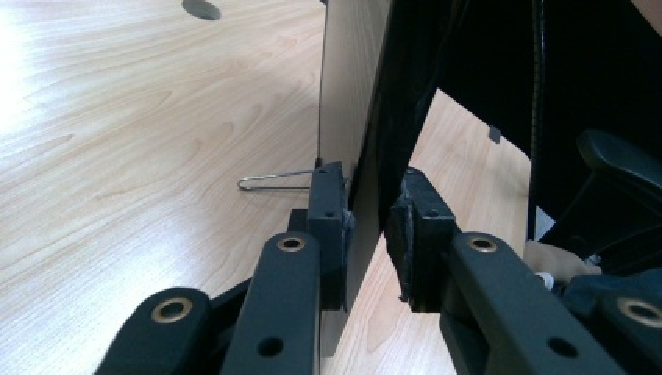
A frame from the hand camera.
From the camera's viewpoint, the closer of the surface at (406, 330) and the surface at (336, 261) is the surface at (336, 261).
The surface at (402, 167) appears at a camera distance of 8 cm.
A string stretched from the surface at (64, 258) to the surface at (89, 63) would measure 20 cm.
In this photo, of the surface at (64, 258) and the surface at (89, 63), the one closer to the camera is the surface at (64, 258).
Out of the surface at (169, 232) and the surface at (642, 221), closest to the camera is the surface at (169, 232).
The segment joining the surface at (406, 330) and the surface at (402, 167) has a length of 24 cm.
